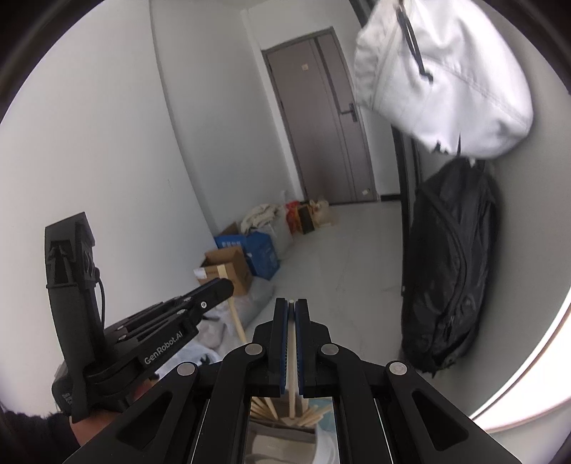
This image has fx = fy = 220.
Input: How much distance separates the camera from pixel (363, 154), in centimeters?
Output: ~206.8 centimeters.
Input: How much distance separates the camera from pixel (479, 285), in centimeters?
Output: ~25.7 centimeters.
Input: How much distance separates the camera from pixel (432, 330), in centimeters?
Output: ~33.2 centimeters.
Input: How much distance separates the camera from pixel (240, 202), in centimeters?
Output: ~166.4 centimeters.
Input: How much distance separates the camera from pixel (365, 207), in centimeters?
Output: ~219.1 centimeters.
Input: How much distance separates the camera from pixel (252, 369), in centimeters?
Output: ~7.1 centimeters.
